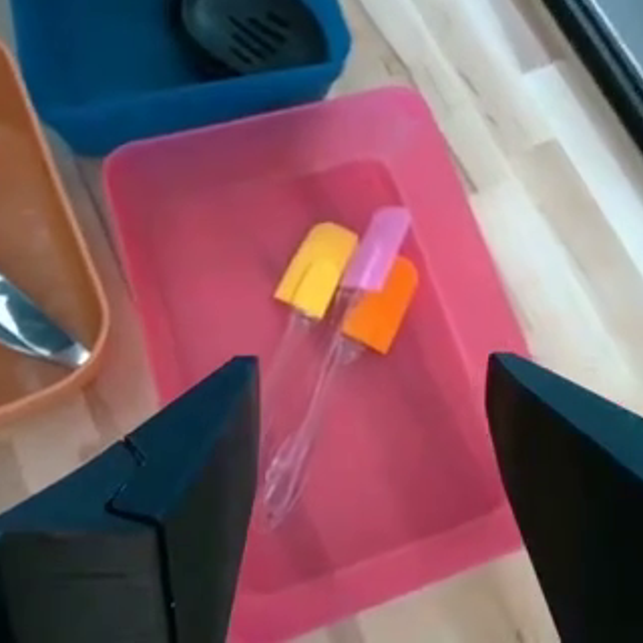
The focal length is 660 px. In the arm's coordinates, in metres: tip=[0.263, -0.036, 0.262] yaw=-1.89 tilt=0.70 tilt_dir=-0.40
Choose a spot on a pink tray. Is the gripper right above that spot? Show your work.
Pink tray: at (459, 250)
Spot straight below the gripper: (310, 468)
Gap right in the picture ≈ 0.081 m
Gap up in the picture ≈ 0.118 m
Picture right, in the arm's axes = (cos(yaw), sin(yaw)) = (cos(-1.89), sin(-1.89)) = (-0.314, -0.949)
Picture up, in the arm's axes = (-sin(yaw), cos(yaw)) = (0.949, -0.314)
Move = gap right * picture right + gap up * picture up = 0.081 * (-0.314, -0.949) + 0.118 * (0.949, -0.314) = (0.087, -0.114) m
Goal = tip + move = (0.263, -0.036) + (0.087, -0.114) = (0.350, -0.150) m
Distance to move = sqrt(0.087^2 + (-0.114)^2) = 0.143 m
Lined up (within 0.02 m)? 0.143 >= 0.02, so no
